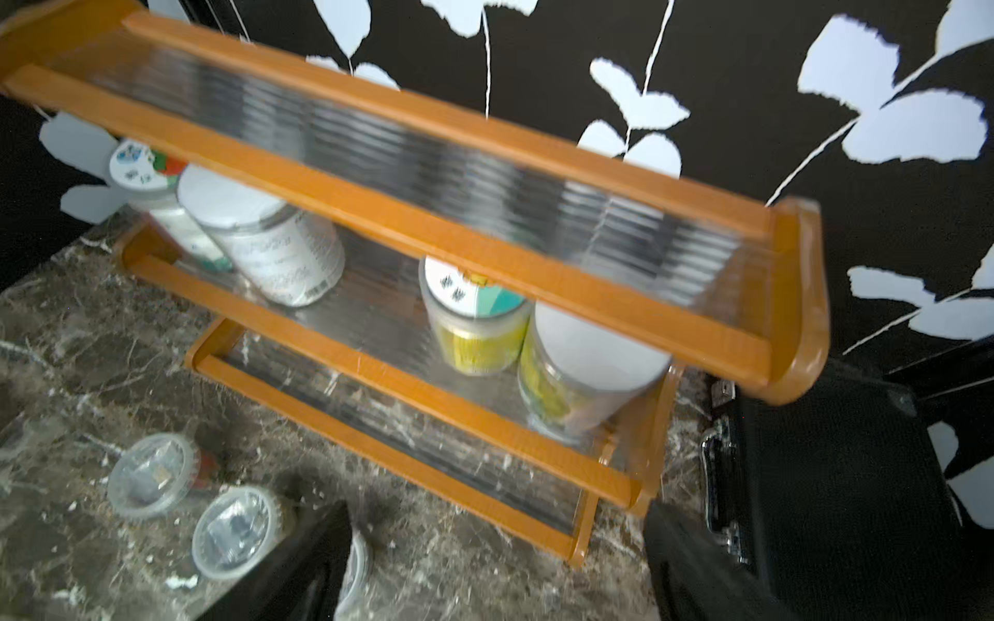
> Let me know the depth of the flat black case at (834,484). In inches, please. Reply in plain English.
13.8 inches.
> How big is the sideways gap from the hand to the flat black case at (834,484), and which way? In inches, please. Reply in plain English.
Estimate: 13.5 inches to the right.
